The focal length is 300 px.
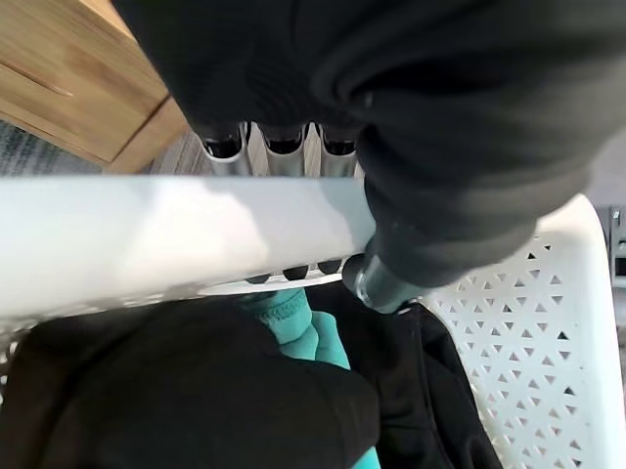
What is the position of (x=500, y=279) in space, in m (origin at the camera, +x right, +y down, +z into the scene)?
(0.114, 0.017, 0.195)

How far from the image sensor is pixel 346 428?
11.0 centimetres

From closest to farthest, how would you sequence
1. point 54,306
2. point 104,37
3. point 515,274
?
1. point 54,306
2. point 515,274
3. point 104,37

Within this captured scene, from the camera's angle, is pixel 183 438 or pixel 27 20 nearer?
pixel 183 438

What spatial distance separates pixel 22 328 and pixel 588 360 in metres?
0.249

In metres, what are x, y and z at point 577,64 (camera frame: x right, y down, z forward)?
(0.031, -0.023, 0.037)

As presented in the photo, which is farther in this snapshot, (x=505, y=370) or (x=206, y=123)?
(x=505, y=370)

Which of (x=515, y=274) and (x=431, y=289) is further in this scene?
(x=515, y=274)

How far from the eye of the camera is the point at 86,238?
0.213 ft

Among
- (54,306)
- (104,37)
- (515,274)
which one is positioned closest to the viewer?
(54,306)

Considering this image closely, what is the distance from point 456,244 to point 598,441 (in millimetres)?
187

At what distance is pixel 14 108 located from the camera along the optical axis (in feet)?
1.257

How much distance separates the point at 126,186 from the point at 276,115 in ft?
0.120

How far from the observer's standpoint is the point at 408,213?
67 millimetres

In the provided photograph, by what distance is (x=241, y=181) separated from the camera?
78 mm

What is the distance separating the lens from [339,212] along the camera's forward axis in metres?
0.093

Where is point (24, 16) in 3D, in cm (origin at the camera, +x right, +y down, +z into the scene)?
(-22.4, -18.0, 22.2)

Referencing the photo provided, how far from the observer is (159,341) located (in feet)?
0.341

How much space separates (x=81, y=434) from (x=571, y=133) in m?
0.126

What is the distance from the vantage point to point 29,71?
297 millimetres

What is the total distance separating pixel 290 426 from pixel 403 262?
65 millimetres

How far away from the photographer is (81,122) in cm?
38.1

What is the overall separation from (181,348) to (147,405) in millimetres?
20
